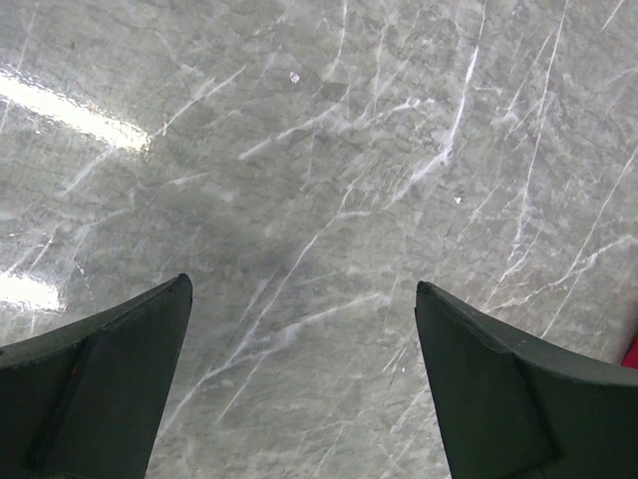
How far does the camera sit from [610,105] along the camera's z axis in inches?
16.61

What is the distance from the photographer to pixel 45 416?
71 millimetres

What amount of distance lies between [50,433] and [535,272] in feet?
1.435

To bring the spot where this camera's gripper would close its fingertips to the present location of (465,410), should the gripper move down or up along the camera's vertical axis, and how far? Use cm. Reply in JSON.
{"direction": "down", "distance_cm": 2.5}

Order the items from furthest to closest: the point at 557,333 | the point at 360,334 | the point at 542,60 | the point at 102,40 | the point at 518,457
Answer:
the point at 557,333
the point at 542,60
the point at 360,334
the point at 102,40
the point at 518,457

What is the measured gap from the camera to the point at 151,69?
0.732ft

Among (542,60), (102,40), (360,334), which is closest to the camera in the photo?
(102,40)

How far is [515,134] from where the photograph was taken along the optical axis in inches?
14.30

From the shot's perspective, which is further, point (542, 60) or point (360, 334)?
point (542, 60)

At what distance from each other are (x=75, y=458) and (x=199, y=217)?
7.09 inches

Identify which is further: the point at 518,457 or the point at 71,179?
the point at 71,179

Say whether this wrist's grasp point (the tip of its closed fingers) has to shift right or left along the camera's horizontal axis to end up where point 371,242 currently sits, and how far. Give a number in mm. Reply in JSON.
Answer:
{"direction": "right", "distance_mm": 48}

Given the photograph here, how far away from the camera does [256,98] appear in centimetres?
25.2

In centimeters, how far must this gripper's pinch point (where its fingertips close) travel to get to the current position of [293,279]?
13.6

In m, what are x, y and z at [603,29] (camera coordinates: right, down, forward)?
(0.293, -0.218, 0.396)

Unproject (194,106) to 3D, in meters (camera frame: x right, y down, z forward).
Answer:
(-0.075, -0.083, 0.237)

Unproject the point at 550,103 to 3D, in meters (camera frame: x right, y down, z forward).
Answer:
(0.228, -0.136, 0.378)

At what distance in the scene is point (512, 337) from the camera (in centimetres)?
9.0

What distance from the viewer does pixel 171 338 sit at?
0.131 meters

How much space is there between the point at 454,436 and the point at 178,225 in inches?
7.69

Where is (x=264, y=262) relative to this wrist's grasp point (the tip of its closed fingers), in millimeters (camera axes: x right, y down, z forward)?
(-31, -3, 123)

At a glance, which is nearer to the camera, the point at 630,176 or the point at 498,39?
the point at 498,39

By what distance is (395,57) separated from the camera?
0.962 ft

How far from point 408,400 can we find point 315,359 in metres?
0.112

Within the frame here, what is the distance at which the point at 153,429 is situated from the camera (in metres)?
0.115

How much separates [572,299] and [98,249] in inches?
18.92

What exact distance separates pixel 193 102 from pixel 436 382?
0.673ft
